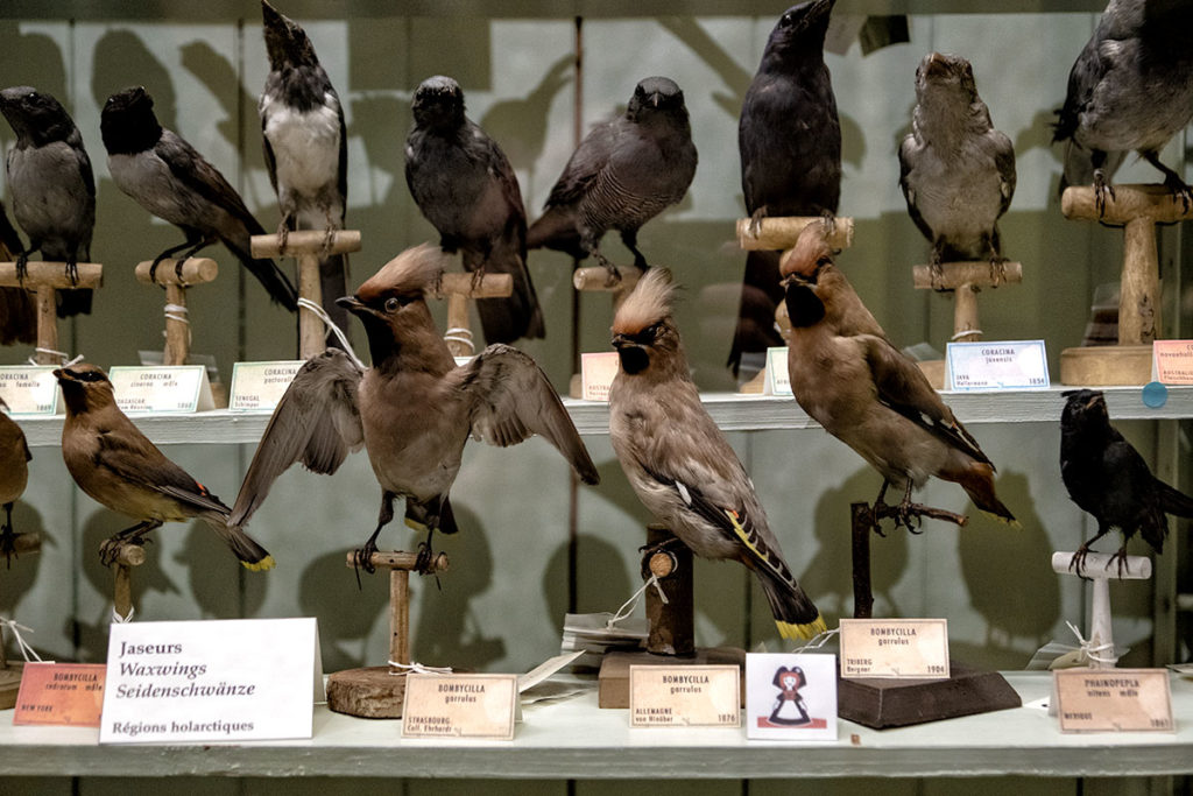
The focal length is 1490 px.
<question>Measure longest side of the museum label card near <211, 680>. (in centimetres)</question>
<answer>10.4</answer>
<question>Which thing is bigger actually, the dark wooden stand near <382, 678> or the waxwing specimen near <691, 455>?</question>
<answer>waxwing specimen</answer>
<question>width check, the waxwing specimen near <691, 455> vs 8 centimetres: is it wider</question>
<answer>nope</answer>
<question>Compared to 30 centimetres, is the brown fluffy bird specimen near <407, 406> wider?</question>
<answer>nope</answer>
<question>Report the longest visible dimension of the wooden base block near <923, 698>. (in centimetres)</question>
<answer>8.6</answer>
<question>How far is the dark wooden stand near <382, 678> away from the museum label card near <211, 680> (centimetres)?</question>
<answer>8.5</answer>
